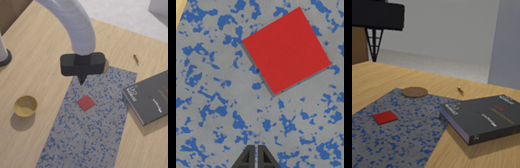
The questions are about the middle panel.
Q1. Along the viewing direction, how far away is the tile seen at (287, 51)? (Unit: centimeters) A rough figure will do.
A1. Its depth is about 27 cm.

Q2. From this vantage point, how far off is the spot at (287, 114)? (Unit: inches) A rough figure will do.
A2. About 11 in from the camera.

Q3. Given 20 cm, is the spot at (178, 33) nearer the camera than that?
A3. Nope.

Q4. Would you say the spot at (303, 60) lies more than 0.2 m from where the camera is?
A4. Yep.

